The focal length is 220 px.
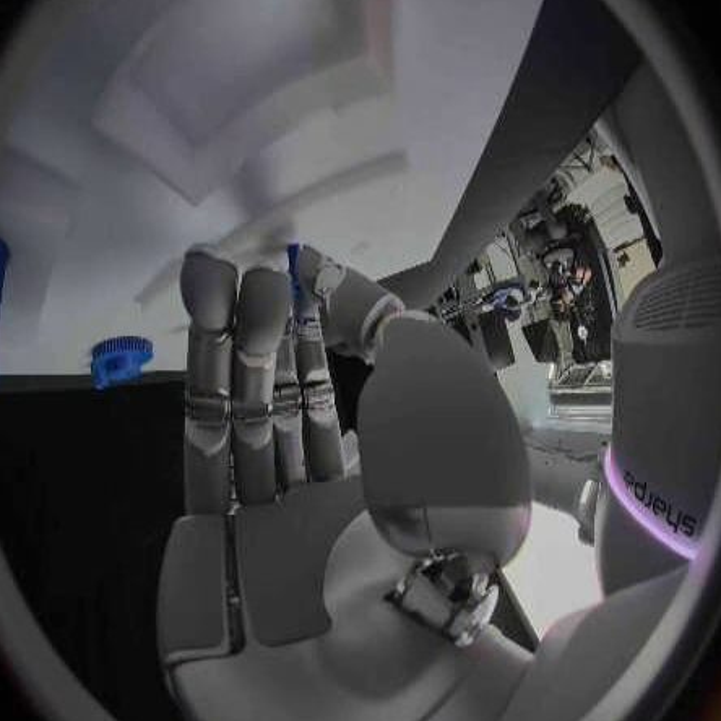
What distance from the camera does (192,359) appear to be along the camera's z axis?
0.063 metres

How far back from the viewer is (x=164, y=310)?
123mm

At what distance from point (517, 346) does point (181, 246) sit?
3.615 metres

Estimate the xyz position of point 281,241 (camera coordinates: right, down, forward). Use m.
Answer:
(-0.046, -0.057, 0.116)

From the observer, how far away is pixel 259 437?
0.253ft

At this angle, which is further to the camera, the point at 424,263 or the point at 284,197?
the point at 424,263

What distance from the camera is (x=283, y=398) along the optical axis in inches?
3.81

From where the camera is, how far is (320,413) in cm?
10.8

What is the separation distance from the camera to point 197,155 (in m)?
0.049

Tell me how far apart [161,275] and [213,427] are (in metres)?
0.092

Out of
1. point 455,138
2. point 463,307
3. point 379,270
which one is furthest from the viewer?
point 463,307

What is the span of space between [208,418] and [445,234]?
230 millimetres

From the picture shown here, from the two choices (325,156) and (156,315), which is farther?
(156,315)

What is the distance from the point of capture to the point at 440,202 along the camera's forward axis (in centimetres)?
13.4

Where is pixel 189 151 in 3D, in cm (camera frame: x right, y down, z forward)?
(-5.8, -5.8, 4.6)

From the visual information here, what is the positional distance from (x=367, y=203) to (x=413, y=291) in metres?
0.285

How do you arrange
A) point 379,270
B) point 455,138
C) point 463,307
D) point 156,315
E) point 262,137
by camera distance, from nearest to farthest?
1. point 262,137
2. point 455,138
3. point 156,315
4. point 379,270
5. point 463,307

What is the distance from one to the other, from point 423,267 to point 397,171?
18.9cm

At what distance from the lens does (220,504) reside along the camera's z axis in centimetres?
6.5

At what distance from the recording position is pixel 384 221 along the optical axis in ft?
0.451

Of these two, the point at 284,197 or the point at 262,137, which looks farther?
the point at 284,197

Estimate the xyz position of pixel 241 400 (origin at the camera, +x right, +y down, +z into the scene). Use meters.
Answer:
(-0.045, 0.012, 0.074)

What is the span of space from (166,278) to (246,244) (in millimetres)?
56
